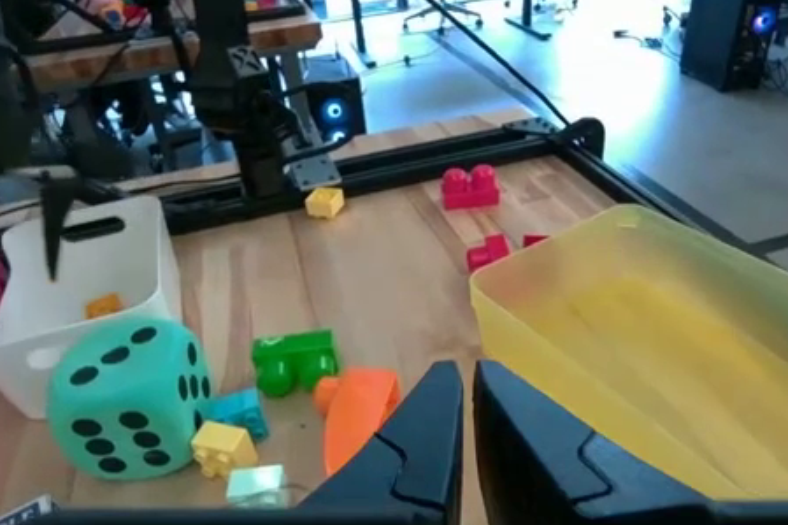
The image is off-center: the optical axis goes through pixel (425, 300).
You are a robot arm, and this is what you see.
Give the vector from the gripper fingertips to the teal die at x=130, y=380 in inches, in the camera frame with x right, y down, z forward.
[-7.5, 1.3, 9.5]

